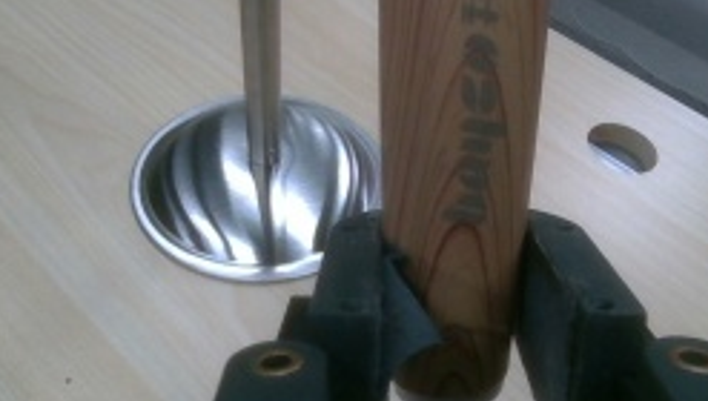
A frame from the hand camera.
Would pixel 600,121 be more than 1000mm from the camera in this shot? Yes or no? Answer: No
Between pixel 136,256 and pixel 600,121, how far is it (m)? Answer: approx 0.318m
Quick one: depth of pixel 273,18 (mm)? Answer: Pixel 273,18 sits about 294mm away.
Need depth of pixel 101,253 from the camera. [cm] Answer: 33.0cm from the camera.
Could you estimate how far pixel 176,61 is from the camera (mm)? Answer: Close to 436mm.
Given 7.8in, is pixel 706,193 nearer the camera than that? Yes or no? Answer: No
